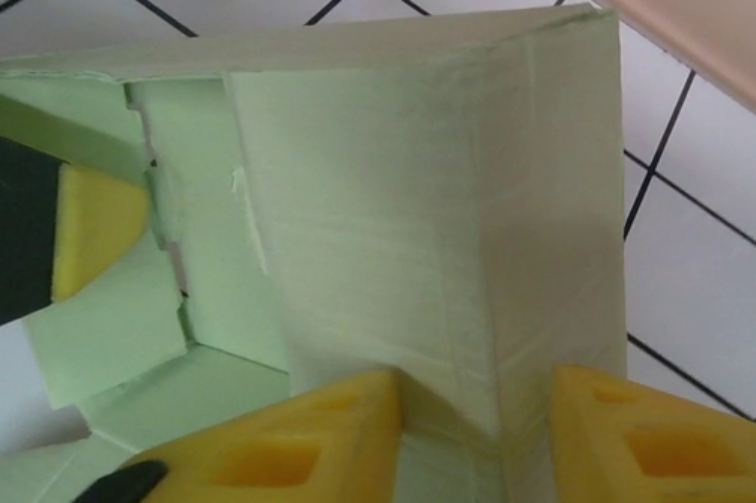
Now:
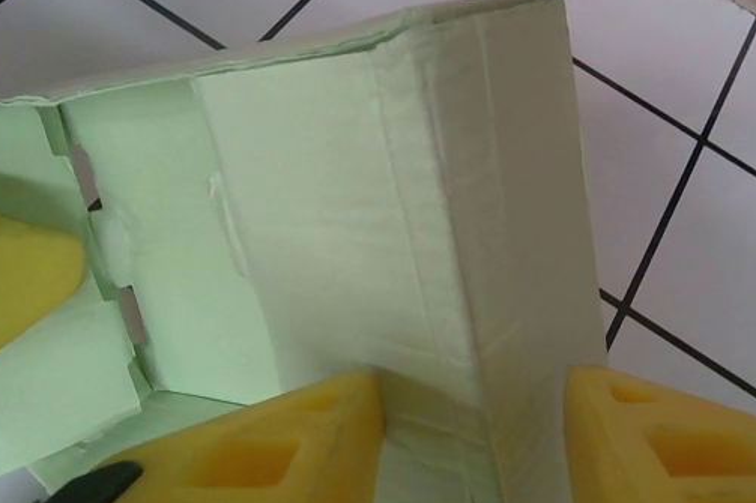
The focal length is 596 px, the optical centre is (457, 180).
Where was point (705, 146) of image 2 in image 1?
[654, 175]
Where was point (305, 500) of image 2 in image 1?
on the gripper
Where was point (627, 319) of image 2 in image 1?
hidden
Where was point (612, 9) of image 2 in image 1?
hidden
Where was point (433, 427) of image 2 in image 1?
moved
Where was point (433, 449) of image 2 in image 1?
moved
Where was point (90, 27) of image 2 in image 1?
[105, 33]
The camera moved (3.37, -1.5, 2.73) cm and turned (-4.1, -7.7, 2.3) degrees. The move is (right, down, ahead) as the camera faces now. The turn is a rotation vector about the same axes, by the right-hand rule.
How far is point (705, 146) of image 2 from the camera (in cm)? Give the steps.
Match in image 1: (654, 175)
Lens distortion: small
Without the rotation = (654, 175) rotated by (4.1, 7.7, -2.3) degrees = (747, 121)
Shift in x = 747 - 705 = 42 px
Pixels from centre = 747 - 457 = 290 px
Depth = (focal length × move right - pixels from centre × move ahead) / shift = (596 × 3.37 - 290 × 2.73) / 42 = (2008.52 - 791.7) / 42 = 1216.82 / 42 = 29.0 cm
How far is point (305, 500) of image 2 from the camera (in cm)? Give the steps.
Match in image 1: it moves with the camera, so can't triangulate
Estimated depth ≈ 5.7 cm
